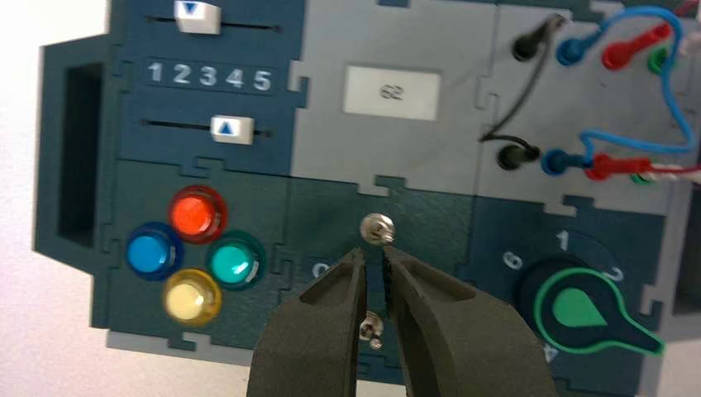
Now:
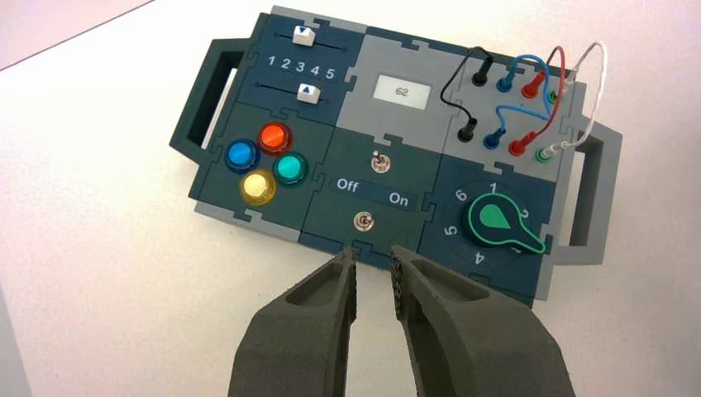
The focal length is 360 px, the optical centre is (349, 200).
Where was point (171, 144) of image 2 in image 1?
[36, 248]
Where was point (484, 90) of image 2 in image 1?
[534, 67]
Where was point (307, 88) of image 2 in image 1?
[226, 124]
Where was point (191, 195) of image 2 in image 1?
[94, 324]
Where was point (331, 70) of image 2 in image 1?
[262, 74]
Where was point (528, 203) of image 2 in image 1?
[621, 255]
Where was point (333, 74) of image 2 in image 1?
[268, 80]
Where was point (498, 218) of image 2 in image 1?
[584, 310]
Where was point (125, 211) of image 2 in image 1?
[36, 302]
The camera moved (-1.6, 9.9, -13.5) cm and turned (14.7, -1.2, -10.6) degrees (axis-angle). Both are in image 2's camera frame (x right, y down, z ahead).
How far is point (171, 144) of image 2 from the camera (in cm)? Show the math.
Match in image 1: (36, 248)
Lens distortion: small
Corrected for the turn = (36, 248) rotated by (-14.7, 1.2, 10.6) degrees = (22, 283)
Disparity in x = 22 - 171 = -149 px
Pixels from centre = 22 - 349 = -327 px
Depth = (focal length * move right - pixels from centre * move ahead) / disparity = (360 * (-1.6) - (-327) * (-13.5)) / (-149) = (-576 - 4414.5) / (-149) = -4990.5 / (-149) = 33.5 cm
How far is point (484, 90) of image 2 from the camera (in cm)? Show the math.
Match in image 1: (534, 67)
Lens distortion: small
Corrected for the turn = (534, 67) rotated by (-14.7, 1.2, 10.6) degrees = (547, 198)
Disparity in y = 198 - 90 = 108 px
Pixels from centre = 198 - 200 = -2 px
Depth = (focal length * move down - pixels from centre * move ahead) / disparity = (360 * 9.9 - (-2) * (-13.5)) / 108 = (3564 - 27) / 108 = 3537 / 108 = 32.8 cm
